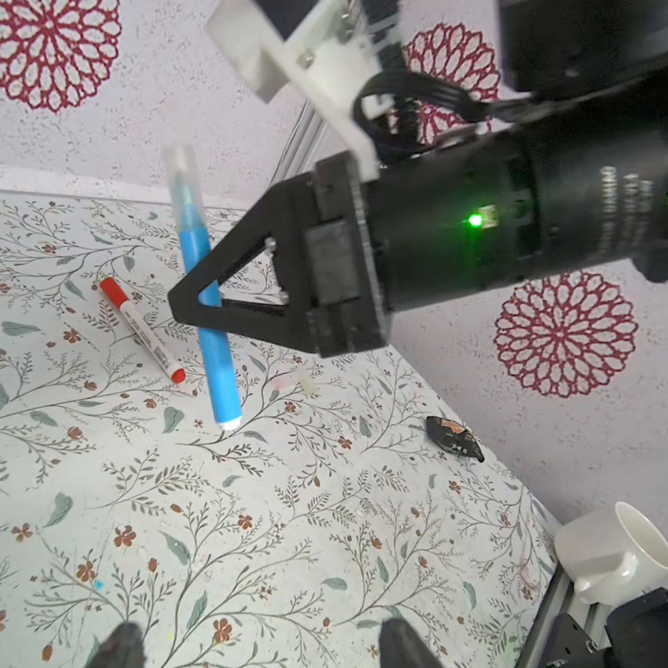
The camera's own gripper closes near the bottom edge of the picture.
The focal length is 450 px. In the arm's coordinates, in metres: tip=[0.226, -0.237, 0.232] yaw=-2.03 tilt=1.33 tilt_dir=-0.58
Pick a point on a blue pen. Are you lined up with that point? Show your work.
Blue pen: at (213, 360)
Going straight down, the gripper lands: below the picture
Offset right in the picture ≈ -0.004 m
Offset up in the picture ≈ 0.145 m
Picture right, in the arm's axes = (cos(yaw), sin(yaw)) = (cos(-2.03), sin(-2.03)) = (-0.443, -0.896)
Picture up, in the arm's axes = (-sin(yaw), cos(yaw)) = (0.896, -0.443)
Move = offset right * picture right + offset up * picture up = -0.004 * (-0.443, -0.896) + 0.145 * (0.896, -0.443) = (0.132, -0.061) m
Target = tip + move = (0.226, -0.237) + (0.132, -0.061) = (0.358, -0.298) m
Length of the move = sqrt(0.132^2 + (-0.061)^2) = 0.145 m
Lined up (within 0.02 m)? 0.145 >= 0.02, so no
